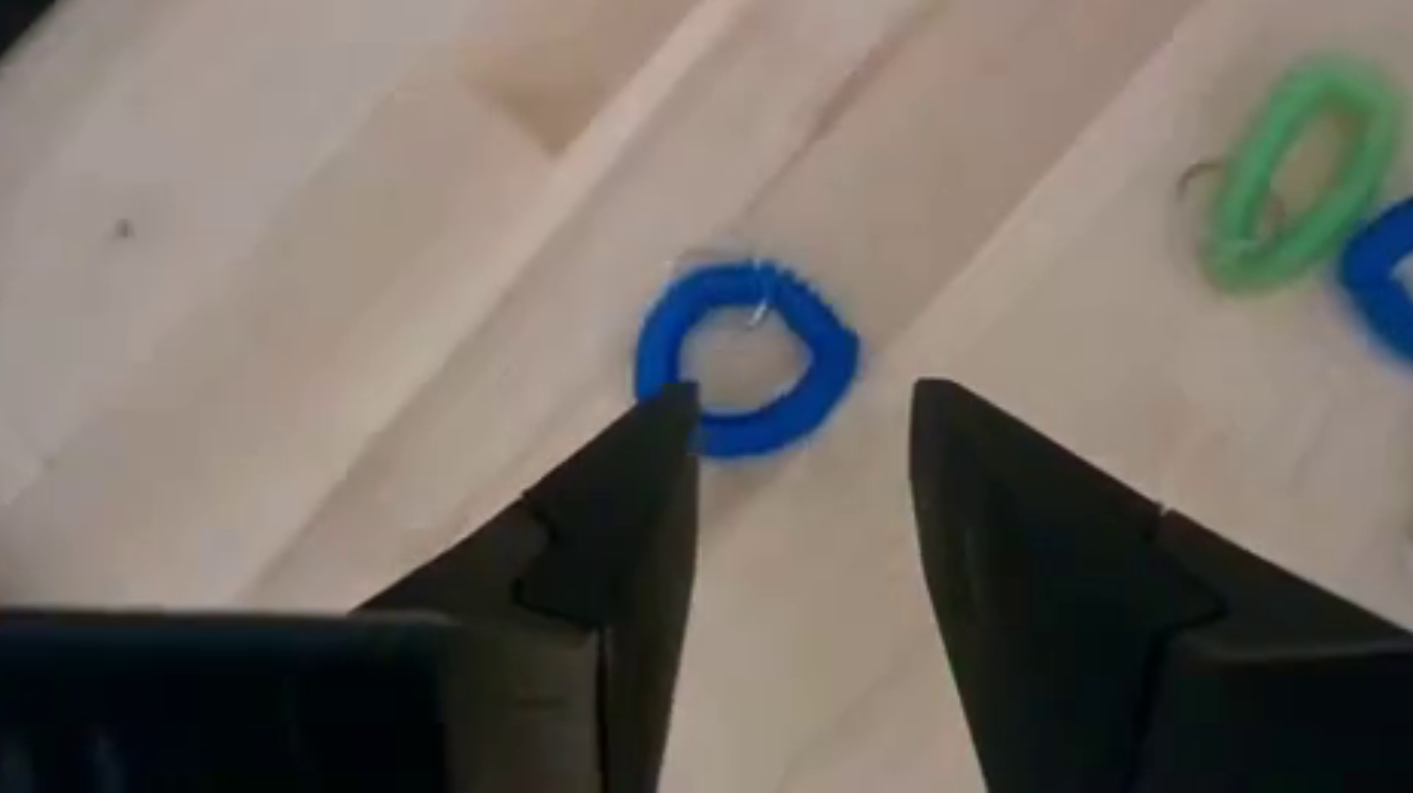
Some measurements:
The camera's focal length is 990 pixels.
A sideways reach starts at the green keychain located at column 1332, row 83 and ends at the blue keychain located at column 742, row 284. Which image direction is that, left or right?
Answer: Left.
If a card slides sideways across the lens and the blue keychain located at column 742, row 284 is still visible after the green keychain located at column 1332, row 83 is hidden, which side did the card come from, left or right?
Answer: Right.
